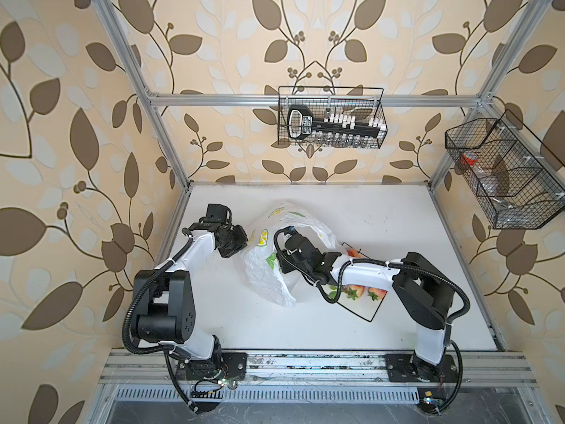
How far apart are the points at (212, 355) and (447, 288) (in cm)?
56.7
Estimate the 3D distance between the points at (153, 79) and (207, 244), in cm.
67.0
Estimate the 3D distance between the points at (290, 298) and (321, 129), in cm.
54.6
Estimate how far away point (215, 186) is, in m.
1.232
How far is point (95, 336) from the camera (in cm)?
72.0
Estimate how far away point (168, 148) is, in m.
1.104
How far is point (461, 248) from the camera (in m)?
1.065
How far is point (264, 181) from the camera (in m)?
1.264
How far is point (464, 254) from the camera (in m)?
1.048
